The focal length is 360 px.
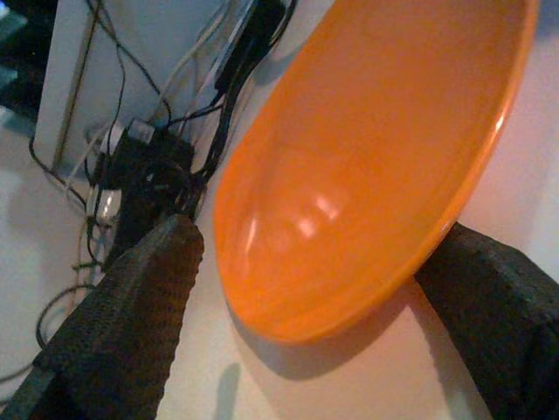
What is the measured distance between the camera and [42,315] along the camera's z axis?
516 millimetres

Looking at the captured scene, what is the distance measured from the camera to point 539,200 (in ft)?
0.313

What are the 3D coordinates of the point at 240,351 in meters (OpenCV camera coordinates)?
(-0.026, 0.085, 0.216)

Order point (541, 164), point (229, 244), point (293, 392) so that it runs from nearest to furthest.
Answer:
point (541, 164), point (293, 392), point (229, 244)

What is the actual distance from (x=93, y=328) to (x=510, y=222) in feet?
0.350

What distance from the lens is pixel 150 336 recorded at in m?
0.071

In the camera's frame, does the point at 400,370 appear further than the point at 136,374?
Yes

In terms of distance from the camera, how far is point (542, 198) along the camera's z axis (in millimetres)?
95

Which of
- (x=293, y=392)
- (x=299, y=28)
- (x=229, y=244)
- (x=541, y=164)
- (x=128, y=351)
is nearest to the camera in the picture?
(x=128, y=351)

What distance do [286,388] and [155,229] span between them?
0.351 ft

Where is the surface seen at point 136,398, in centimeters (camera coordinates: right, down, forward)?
(-2.8, 3.5, 6.7)

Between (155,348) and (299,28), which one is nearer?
(155,348)

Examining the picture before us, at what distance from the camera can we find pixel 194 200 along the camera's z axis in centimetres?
41.6

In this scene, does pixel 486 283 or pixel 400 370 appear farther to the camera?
pixel 400 370

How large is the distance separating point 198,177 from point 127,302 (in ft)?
1.223

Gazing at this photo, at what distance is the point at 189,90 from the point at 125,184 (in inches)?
6.65

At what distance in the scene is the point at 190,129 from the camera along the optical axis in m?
0.541

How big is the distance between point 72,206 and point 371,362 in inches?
25.44

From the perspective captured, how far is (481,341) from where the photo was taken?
7.2 cm

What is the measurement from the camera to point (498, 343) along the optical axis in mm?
68

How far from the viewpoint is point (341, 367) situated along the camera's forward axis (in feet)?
0.427

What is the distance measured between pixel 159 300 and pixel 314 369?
0.092 m

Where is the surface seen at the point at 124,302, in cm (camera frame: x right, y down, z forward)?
(-3.0, 1.7, 6.5)
